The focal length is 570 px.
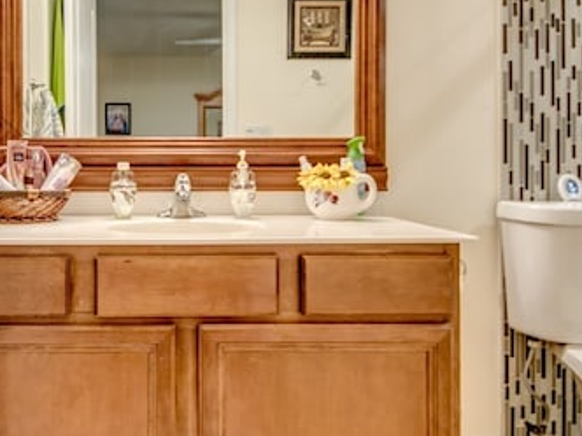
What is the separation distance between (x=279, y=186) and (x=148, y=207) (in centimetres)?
42

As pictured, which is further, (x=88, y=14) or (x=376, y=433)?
(x=88, y=14)

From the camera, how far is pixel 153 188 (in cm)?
172

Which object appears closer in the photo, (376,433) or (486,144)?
(376,433)

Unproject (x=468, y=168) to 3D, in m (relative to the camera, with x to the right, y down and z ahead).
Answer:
(0.55, -0.16, 1.92)

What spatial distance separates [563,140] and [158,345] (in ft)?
4.70

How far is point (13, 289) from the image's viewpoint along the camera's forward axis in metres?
1.18

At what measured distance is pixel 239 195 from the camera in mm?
1678

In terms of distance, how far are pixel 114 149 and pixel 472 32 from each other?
1.20 meters

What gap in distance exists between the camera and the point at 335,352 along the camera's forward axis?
4.41ft

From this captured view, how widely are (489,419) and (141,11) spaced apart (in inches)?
66.9

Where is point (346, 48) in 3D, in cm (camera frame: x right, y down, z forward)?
(17, -54, 181)

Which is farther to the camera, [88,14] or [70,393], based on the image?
[88,14]

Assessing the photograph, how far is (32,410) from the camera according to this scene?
1.22 metres

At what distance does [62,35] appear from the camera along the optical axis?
1.64m

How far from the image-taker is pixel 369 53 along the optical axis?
181 cm

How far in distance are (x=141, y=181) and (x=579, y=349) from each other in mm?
1326

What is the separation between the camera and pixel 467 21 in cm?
188

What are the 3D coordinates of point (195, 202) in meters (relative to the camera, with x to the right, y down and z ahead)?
(-0.30, -0.05, 1.74)

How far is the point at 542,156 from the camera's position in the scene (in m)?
1.95

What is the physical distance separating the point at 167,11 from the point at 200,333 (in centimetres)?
100
